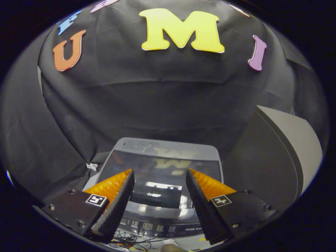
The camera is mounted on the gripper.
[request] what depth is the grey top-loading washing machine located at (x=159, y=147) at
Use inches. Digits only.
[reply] 13.2
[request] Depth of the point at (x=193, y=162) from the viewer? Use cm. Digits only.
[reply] 29.2
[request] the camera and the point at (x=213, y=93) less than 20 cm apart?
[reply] no
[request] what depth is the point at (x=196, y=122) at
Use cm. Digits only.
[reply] 65.5
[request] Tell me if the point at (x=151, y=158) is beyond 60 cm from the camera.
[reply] no
